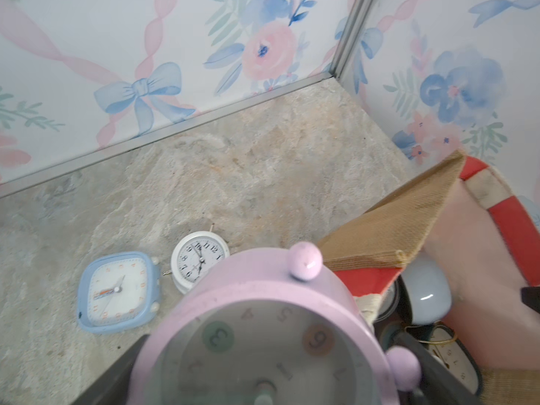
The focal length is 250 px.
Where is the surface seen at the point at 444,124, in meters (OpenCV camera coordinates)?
(0.392, -0.164, 0.535)

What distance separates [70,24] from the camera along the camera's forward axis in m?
0.33

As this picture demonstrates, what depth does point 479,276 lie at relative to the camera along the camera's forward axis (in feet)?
0.95

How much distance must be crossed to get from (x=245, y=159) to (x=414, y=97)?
0.42m

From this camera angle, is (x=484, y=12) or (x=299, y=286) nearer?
(x=299, y=286)

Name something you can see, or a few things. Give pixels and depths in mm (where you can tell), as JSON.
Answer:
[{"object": "lilac round alarm clock", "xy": [259, 346]}, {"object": "white round clock", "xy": [197, 264], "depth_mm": 364}, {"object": "blue square clock", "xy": [119, 292], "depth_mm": 337}]

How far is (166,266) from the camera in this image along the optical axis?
1.286 feet

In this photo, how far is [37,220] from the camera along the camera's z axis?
15.45 inches

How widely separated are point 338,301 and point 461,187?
1.037 feet

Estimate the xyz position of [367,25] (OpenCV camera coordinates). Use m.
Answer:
(0.237, -0.397, 0.584)

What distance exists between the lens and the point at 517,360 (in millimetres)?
259

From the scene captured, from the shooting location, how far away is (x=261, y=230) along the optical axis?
0.44 m

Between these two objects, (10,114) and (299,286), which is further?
(10,114)

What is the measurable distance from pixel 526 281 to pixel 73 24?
0.60 m

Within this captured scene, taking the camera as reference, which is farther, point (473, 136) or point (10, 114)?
point (473, 136)

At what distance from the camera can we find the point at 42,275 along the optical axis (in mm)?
363

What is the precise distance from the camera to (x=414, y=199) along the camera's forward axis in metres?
0.27

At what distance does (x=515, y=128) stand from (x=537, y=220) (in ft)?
0.60
